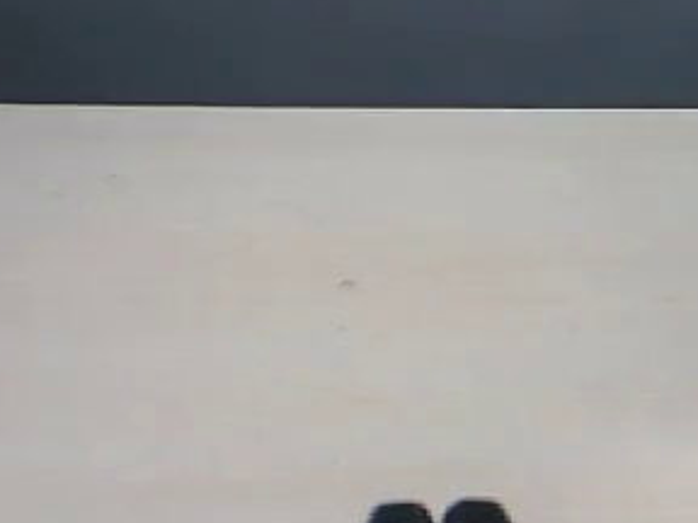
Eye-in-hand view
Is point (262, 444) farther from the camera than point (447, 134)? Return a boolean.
False

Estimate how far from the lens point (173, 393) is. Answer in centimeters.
47.2cm.

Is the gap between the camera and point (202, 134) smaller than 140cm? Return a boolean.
True

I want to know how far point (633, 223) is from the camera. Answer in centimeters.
58.6cm.

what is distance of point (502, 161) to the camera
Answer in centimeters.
64.7cm.

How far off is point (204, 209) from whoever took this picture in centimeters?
60.4cm.

